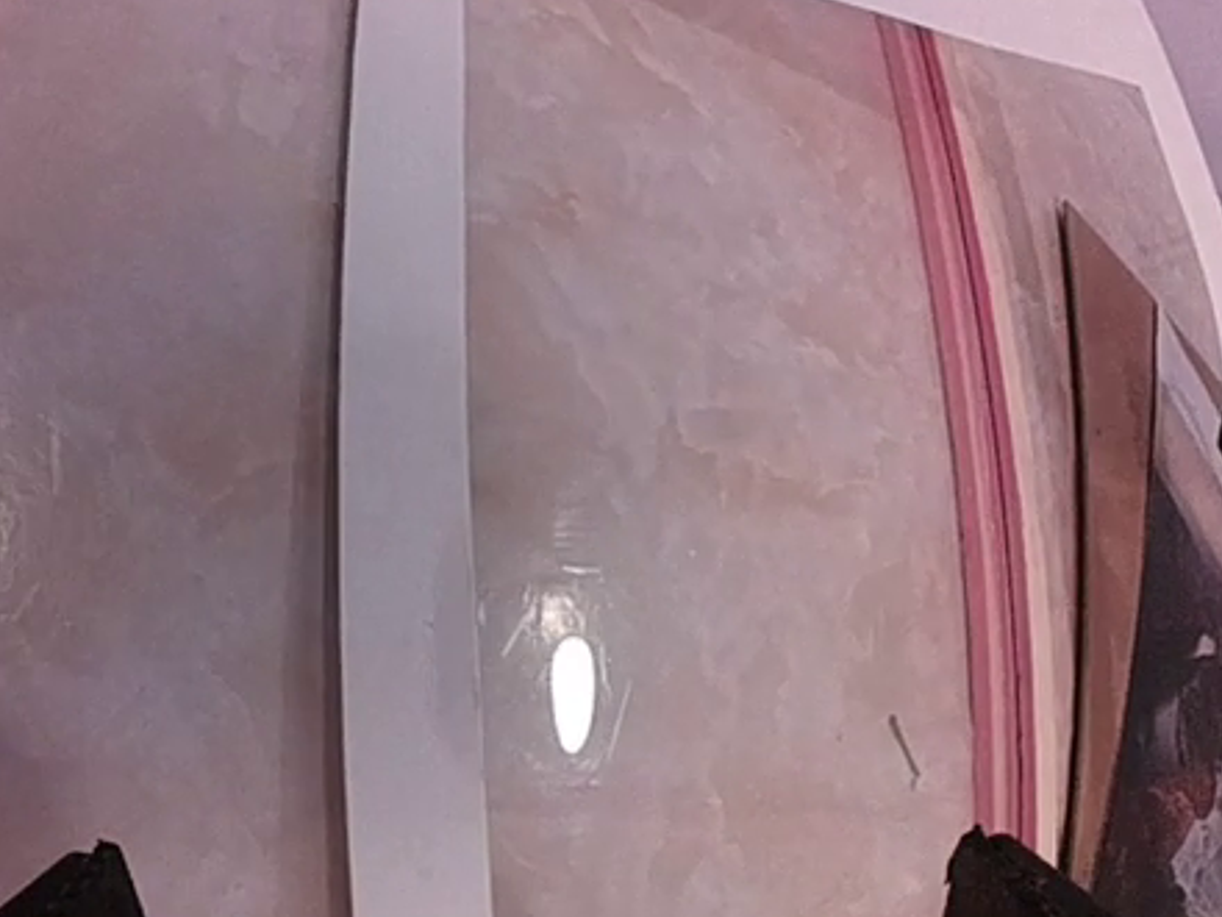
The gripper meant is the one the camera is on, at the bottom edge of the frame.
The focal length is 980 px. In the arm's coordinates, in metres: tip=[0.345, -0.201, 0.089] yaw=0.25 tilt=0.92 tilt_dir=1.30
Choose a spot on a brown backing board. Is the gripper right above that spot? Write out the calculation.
Brown backing board: pixel (1103, 534)
Spot straight below the gripper: (282, 837)
Gap right in the picture ≈ 0.321 m
Gap up in the picture ≈ 0.078 m
Picture right, in the arm's axes = (cos(yaw), sin(yaw)) = (cos(0.25), sin(0.25)) = (0.969, 0.247)
Picture up, in the arm's axes = (-sin(yaw), cos(yaw)) = (-0.247, 0.969)
Move = gap right * picture right + gap up * picture up = 0.321 * (0.969, 0.247) + 0.078 * (-0.247, 0.969) = (0.292, 0.155) m
Target = tip + move = (0.345, -0.201) + (0.292, 0.155) = (0.637, -0.046) m
Length of the move = sqrt(0.292^2 + 0.155^2) = 0.331 m
Lined up (within 0.02 m)? 0.331 >= 0.02, so no
